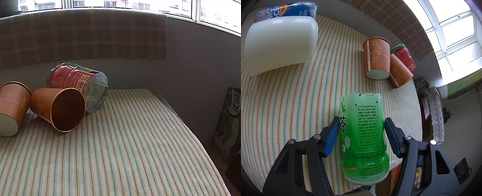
Operator: Would the surface at <223, 57> be farther from the viewpoint than the red cut-bottle cup @ <76, 81>?
Robot: yep
Operator: Depth of the surface at <164, 194> from the viewer?
Robot: Looks like 8.7 in.
Operator: Which has more distance from the camera: the surface at <100, 0> or the surface at <90, 160>?
Robot: It's the surface at <100, 0>.
Operator: What's the spatial distance between the surface at <223, 57> and the red cut-bottle cup @ <76, 81>?
Robot: Close to 20.6 in.
Operator: Which one is closer up, the surface at <153, 143> or the surface at <154, 175>?
Robot: It's the surface at <154, 175>.
Operator: If you stretched a string from the surface at <153, 143> straight to the surface at <90, 160>, how long would it be?
Robot: Approximately 4.3 in.
Operator: Please tell me the depth of the surface at <78, 87> as seen from the camera.
Robot: The depth is 13.4 in.
